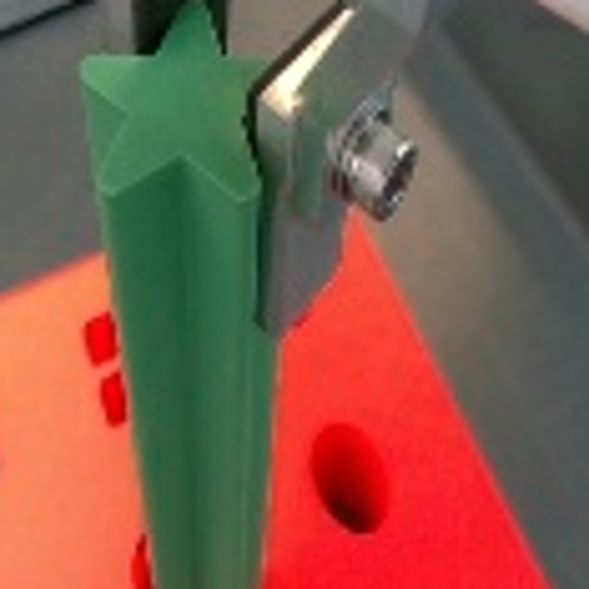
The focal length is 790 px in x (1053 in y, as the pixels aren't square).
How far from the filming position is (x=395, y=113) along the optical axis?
0.470 meters

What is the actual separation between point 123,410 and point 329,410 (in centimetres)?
8.5

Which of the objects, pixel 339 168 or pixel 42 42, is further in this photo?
pixel 42 42

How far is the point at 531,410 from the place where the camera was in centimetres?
37.8

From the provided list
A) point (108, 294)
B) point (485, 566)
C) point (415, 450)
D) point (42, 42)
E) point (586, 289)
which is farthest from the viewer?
point (42, 42)

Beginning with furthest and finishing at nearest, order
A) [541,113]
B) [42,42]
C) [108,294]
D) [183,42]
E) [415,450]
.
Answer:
[42,42], [541,113], [108,294], [415,450], [183,42]

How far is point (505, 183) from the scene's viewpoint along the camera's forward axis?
44.6 centimetres

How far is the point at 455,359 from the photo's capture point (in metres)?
0.391

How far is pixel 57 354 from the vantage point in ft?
1.069

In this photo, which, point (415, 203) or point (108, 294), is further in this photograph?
point (415, 203)

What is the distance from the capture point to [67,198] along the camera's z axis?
0.435 m

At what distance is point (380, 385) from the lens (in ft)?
1.061

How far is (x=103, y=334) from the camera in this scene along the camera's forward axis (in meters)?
0.341

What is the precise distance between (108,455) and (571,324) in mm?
232

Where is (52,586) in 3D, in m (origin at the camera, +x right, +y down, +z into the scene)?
(-0.089, 0.081, 0.277)

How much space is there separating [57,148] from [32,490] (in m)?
0.204

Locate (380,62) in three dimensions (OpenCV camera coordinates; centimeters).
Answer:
(1.2, -2.4, 11.7)

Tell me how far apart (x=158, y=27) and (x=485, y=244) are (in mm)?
311

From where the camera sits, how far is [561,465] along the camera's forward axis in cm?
36.5

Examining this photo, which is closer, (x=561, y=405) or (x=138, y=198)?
(x=138, y=198)

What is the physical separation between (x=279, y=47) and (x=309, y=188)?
0.385 metres

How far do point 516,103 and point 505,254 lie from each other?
2.90 inches

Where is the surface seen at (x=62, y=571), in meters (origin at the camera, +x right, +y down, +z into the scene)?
(-0.086, 0.077, 0.280)
